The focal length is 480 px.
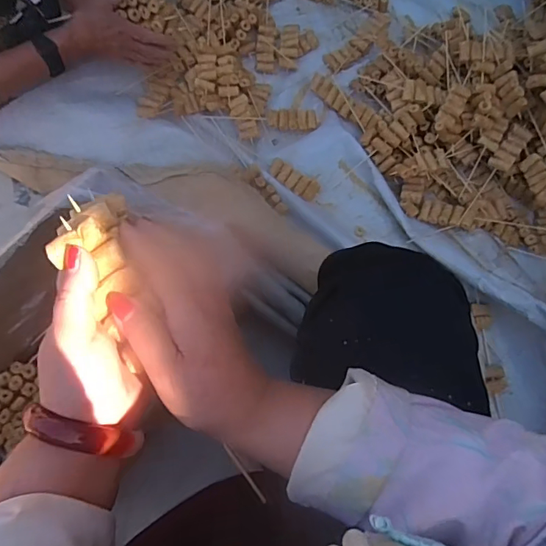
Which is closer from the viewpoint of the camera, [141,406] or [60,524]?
[60,524]

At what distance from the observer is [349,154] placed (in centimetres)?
88.0

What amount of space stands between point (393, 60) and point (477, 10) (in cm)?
33.5

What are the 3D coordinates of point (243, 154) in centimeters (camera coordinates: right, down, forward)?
(-5.3, -22.0, 87.8)

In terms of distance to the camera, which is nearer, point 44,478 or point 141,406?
point 44,478

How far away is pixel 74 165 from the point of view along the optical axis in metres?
0.870

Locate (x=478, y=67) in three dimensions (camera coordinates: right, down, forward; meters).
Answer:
(0.364, -0.364, 0.810)

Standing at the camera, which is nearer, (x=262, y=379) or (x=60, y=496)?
(x=60, y=496)

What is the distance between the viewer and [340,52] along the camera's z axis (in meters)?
0.939

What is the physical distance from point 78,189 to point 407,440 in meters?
0.442

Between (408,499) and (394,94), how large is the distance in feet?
2.443

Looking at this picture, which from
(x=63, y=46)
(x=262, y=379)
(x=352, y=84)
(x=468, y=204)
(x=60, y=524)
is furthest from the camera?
(x=352, y=84)

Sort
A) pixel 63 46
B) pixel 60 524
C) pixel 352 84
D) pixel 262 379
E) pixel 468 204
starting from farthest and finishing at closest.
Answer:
pixel 352 84 > pixel 468 204 > pixel 63 46 > pixel 262 379 > pixel 60 524

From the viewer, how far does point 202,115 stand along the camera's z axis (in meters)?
0.901

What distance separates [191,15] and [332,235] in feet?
1.730

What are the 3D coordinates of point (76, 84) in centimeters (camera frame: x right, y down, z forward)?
(-35.6, -34.3, 87.6)

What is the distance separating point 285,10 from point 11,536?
3.373ft

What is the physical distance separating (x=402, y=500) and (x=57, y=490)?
7.62 inches

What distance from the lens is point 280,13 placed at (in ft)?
3.268

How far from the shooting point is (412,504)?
0.906 ft

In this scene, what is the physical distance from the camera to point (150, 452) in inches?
33.21

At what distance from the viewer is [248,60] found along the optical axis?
95.8cm

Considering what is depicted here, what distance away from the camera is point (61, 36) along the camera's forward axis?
0.724 m
